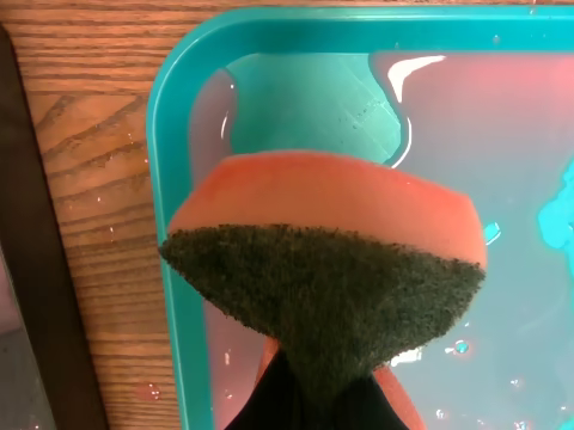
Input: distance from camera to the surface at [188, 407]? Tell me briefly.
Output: The surface at [188, 407] lies at roughly 0.204 metres from the camera.
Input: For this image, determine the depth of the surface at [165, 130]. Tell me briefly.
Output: The distance from the camera to the surface at [165, 130] is 0.164 metres.
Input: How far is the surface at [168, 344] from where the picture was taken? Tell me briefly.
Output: The surface at [168, 344] is at a depth of 0.210 metres.
